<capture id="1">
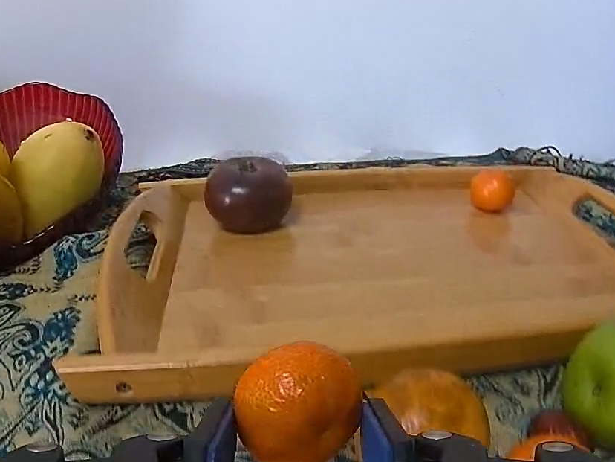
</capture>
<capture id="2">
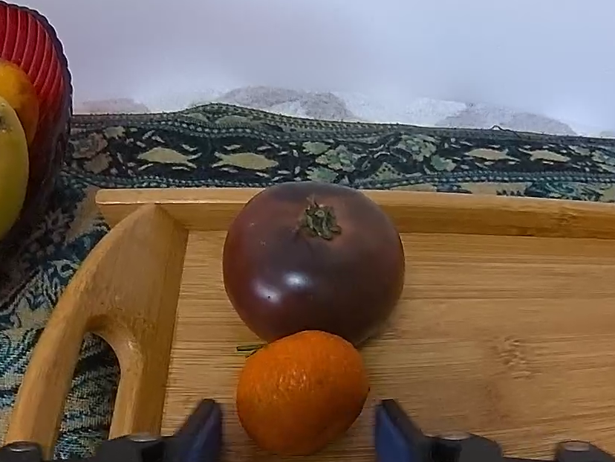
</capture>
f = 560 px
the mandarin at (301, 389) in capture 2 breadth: 39 mm
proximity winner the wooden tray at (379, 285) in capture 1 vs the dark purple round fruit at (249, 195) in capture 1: the wooden tray
